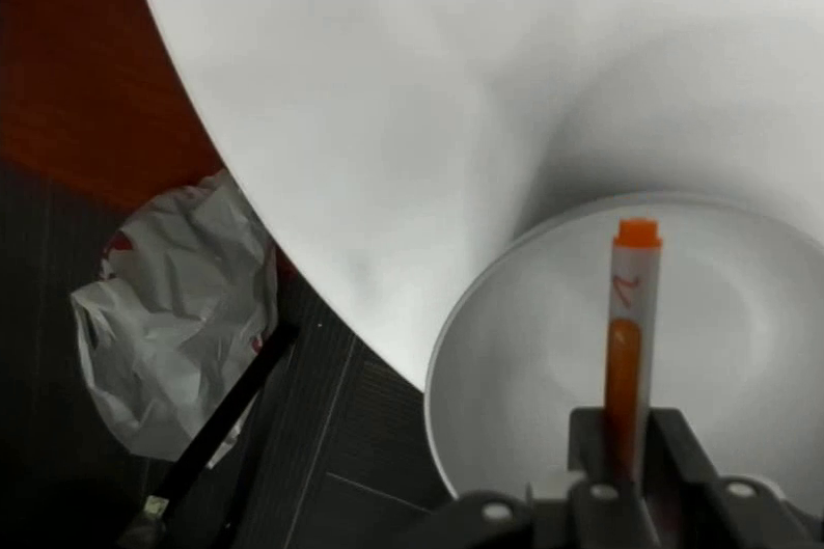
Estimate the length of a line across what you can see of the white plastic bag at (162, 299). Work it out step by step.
Actual size ~ 24.5 cm
Edges: (103, 254), (247, 364)
Apparent size = sqrt((247 - 103)**2 + (364 - 254)**2) = 181 px
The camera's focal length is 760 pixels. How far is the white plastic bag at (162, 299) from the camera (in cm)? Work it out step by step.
Depth = focal length * actual size / apparent size = 760 * 24.5 / 181 = 102.9 cm
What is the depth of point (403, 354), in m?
0.357
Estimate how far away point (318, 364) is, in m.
1.301
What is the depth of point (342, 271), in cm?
33.6
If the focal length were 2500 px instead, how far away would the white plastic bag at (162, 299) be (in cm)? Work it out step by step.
Depth = focal length * actual size / apparent size = 2500 * 24.5 / 181 = 338.4 cm
